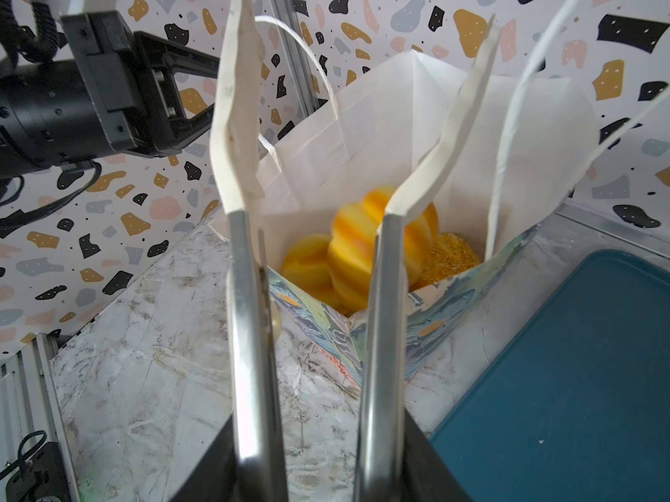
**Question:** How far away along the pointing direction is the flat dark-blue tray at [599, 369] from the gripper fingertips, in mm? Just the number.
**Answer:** 149

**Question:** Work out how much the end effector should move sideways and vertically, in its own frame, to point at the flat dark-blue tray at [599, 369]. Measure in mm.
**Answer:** right 300 / down 155

